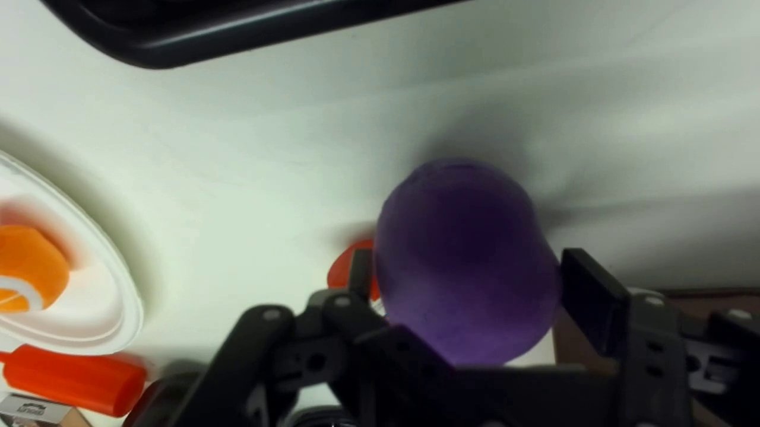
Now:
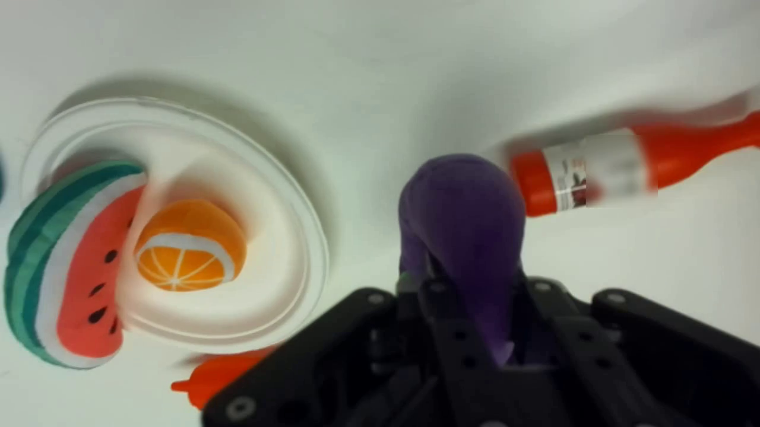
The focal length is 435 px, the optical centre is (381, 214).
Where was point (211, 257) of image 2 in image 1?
[11, 293]
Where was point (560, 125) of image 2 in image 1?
hidden
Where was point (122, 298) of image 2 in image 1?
out of view
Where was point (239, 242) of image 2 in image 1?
[53, 278]
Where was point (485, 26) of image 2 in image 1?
[302, 187]
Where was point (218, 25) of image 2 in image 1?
[48, 96]
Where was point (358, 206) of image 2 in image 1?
[178, 276]
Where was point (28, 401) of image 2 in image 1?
out of view
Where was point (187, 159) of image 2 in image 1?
[14, 190]
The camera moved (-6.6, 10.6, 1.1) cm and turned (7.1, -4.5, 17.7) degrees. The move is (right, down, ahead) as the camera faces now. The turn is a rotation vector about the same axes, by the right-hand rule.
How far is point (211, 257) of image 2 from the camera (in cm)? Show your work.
In image 1: (11, 293)
Lens distortion: small
Corrected for the turn = (11, 293) rotated by (-7.1, 4.5, -17.7) degrees = (99, 447)
Disparity in y = 447 - 257 = 190 px
Pixels from centre = 447 - 214 = 233 px
Depth = (focal length * move down - pixels from centre * move ahead) / disparity = (435 * 10.6 - 233 * 1.1) / 190 = (4611 - 256.3) / 190 = 4354.7 / 190 = 22.9 cm
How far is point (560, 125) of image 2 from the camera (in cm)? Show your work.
In image 1: hidden, so can't triangulate
Depth ≈ 21.6 cm
